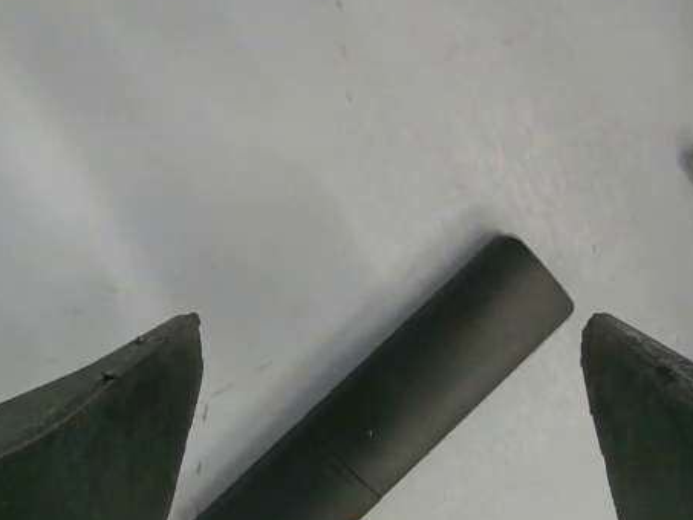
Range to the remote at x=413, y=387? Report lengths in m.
0.217 metres
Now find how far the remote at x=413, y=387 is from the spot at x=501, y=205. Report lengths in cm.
7.0 centimetres
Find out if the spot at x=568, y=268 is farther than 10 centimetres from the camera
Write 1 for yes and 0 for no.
1
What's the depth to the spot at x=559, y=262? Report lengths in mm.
232 millimetres
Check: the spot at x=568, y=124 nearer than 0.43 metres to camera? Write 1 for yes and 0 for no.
1
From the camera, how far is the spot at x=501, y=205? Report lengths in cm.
22.7 centimetres
